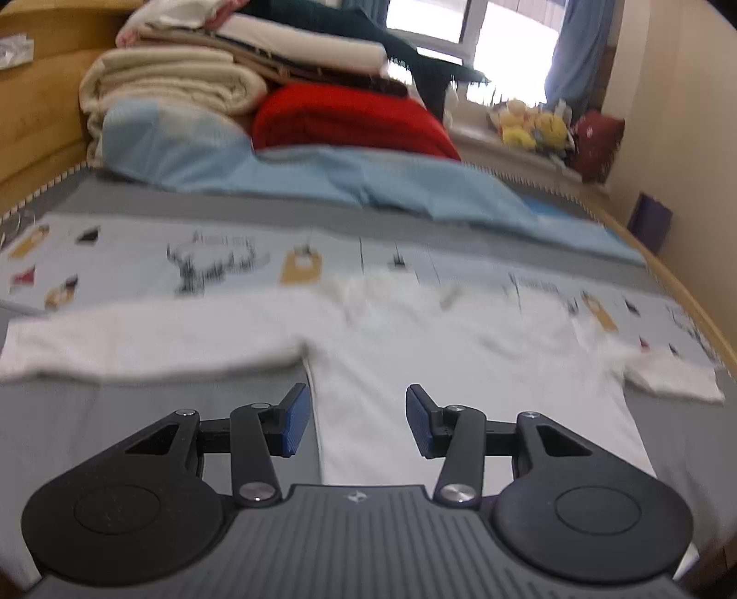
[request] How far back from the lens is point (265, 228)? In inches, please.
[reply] around 25.2 in
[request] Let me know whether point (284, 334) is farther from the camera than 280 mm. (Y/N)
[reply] Y
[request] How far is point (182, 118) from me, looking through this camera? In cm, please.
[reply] around 67.4 cm
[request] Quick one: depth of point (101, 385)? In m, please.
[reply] around 0.307 m
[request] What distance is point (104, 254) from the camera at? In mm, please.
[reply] around 492 mm
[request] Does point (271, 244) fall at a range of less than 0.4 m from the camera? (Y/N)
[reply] N
